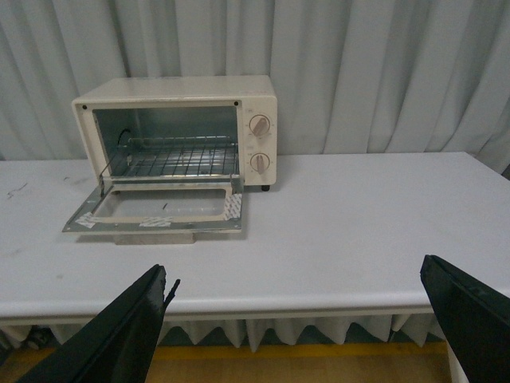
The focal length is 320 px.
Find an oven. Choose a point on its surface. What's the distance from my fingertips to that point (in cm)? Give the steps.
Where the fingertips would meet: at (280, 266), depth ≈ 10.0 cm
Oven: at (176, 145), depth ≈ 75.8 cm
Forward = object depth - fingertip depth = 75.8 - 10.0 = 65.8 cm
Right of the fingertips ≈ -19.6 cm
Down from the fingertips ≈ -14.1 cm
Total distance = √(forward² + right² + down²) = √(65.8² + (-19.6)² + (-14.1)²) = 70.1 cm
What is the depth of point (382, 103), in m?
0.756
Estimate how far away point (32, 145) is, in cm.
79.2
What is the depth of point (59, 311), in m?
0.414
